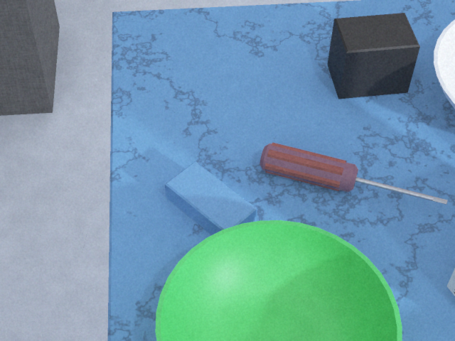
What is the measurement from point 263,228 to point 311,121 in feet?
0.48

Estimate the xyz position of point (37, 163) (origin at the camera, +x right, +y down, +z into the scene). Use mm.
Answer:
(-453, -16, 1816)

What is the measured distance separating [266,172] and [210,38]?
0.524 ft

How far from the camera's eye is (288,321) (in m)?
0.49

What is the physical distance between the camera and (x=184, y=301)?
476 mm

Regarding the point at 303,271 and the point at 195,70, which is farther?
the point at 195,70

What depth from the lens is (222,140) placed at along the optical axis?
59.6 centimetres

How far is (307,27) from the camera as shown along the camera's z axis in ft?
2.24

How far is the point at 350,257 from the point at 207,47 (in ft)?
0.86

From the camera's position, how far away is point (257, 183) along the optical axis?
56.8 cm

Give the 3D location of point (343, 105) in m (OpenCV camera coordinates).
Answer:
(0.094, -0.053, 0.621)

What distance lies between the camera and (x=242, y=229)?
0.49 metres

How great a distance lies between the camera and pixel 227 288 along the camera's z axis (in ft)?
1.63

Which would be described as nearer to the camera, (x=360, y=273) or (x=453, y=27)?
(x=360, y=273)

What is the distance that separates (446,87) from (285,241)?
0.653 feet

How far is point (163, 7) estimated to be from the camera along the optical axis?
7.202 ft
